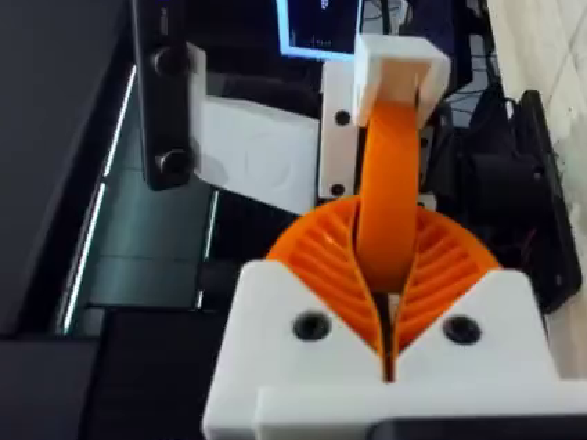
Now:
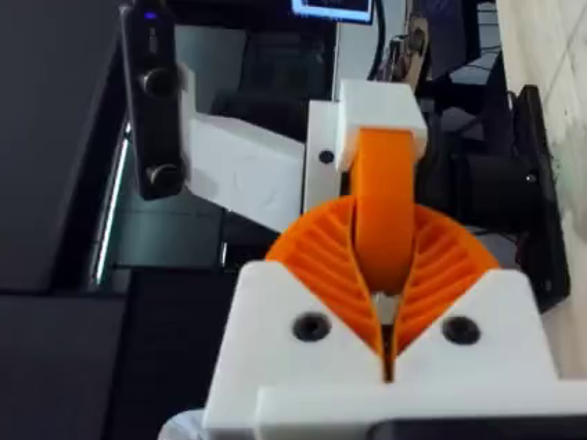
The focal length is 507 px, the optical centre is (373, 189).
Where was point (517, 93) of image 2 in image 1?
[517, 99]
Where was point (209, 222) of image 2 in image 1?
[187, 266]
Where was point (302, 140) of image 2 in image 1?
[316, 116]
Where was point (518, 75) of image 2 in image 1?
[517, 83]
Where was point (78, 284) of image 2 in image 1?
[46, 328]
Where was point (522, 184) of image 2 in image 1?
[528, 183]
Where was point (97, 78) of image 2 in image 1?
[80, 115]
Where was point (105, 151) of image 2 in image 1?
[84, 189]
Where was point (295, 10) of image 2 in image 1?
[283, 51]
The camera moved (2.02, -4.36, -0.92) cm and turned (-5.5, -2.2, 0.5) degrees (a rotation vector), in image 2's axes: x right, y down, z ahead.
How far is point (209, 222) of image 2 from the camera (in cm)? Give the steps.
Same point in image 1: (187, 266)
Lens distortion: small
Corrected for the turn = (187, 266) rotated by (5.5, 2.2, -0.5) degrees = (211, 218)
Parallax in y = 218 - 222 = -4 px, too small to triangulate
Depth by eye ≈ 438.8 cm
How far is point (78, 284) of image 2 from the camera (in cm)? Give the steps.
Same point in image 1: (46, 328)
Lens distortion: small
Corrected for the turn = (46, 328) rotated by (5.5, 2.2, -0.5) degrees = (80, 277)
Parallax in y = 277 - 284 = -7 px, too small to triangulate
Depth by eye ≈ 233.3 cm
